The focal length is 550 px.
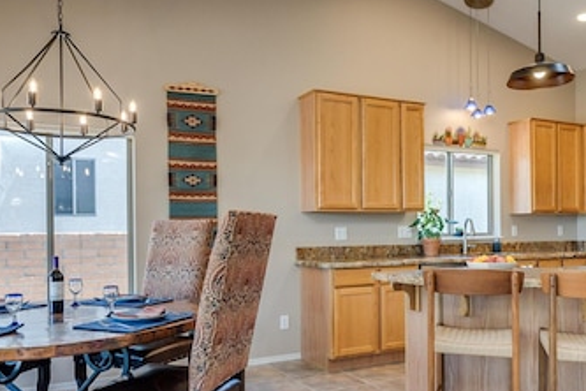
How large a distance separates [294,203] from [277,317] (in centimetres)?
103

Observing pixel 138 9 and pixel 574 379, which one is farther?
pixel 138 9

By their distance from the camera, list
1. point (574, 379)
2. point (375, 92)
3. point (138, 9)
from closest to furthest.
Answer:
point (574, 379), point (138, 9), point (375, 92)

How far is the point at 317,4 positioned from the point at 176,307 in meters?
3.43

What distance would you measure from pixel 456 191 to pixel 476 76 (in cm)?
125

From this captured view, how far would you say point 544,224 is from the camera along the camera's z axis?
20.9 feet

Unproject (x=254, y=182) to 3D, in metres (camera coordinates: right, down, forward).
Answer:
(-0.33, -0.10, 4.84)

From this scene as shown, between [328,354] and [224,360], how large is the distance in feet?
7.50

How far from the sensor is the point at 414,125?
525 centimetres

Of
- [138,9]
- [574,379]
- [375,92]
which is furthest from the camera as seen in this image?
[375,92]

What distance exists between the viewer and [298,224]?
196 inches

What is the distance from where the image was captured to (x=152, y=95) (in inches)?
179

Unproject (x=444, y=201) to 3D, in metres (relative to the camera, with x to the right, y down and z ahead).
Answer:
(1.63, 0.08, 5.84)

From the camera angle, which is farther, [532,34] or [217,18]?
[532,34]

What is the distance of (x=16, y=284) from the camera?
4.12 m

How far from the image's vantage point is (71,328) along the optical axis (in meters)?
2.25

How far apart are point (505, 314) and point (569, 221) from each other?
4.22 metres

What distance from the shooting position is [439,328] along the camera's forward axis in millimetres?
2862

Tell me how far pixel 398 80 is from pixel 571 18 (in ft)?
6.24

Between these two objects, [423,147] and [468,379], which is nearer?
[468,379]

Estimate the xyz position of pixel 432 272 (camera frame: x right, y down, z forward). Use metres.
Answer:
(0.67, 0.37, 2.60)

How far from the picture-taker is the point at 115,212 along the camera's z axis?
4.44 meters

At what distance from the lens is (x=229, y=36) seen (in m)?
4.87
